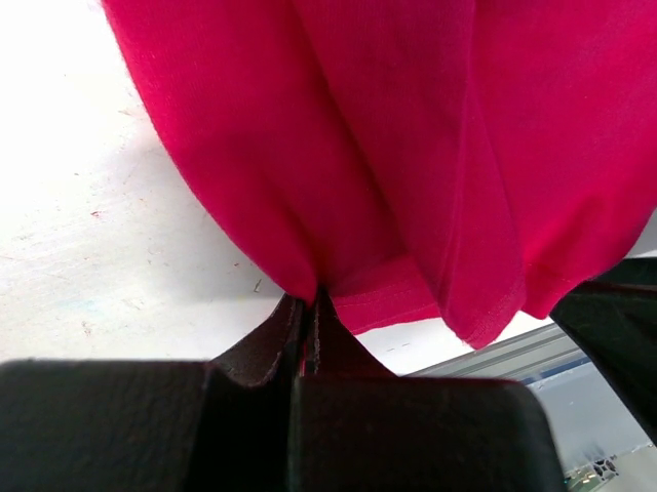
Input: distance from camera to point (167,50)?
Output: The camera is 0.084 m from point (167,50).
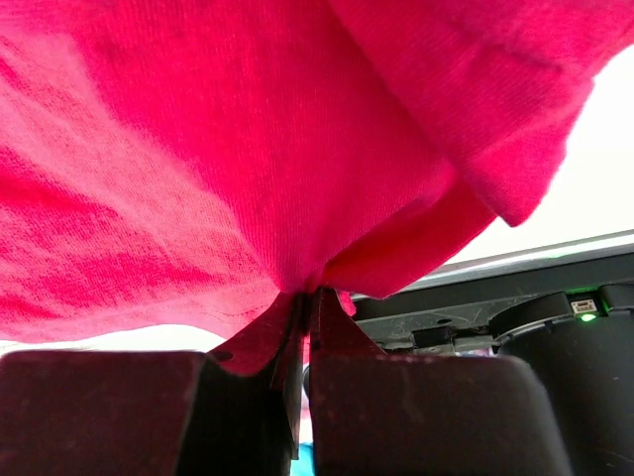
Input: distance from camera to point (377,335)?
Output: The camera is 0.179 m from point (377,335).
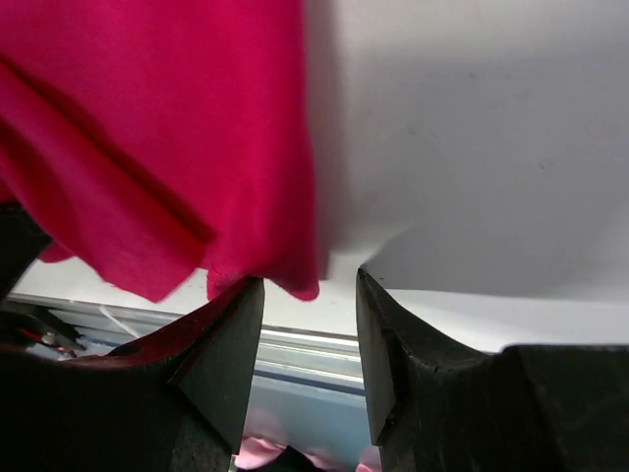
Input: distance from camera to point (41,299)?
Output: The camera is 0.321 m from point (41,299).
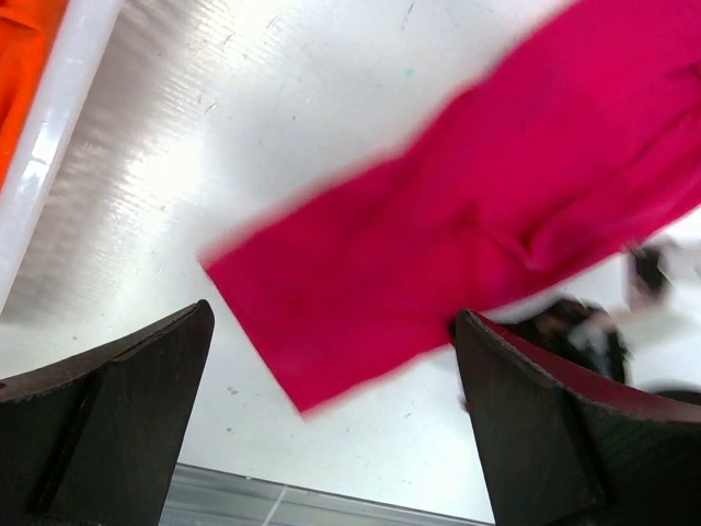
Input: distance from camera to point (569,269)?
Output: The camera is 0.361 m from point (569,269).
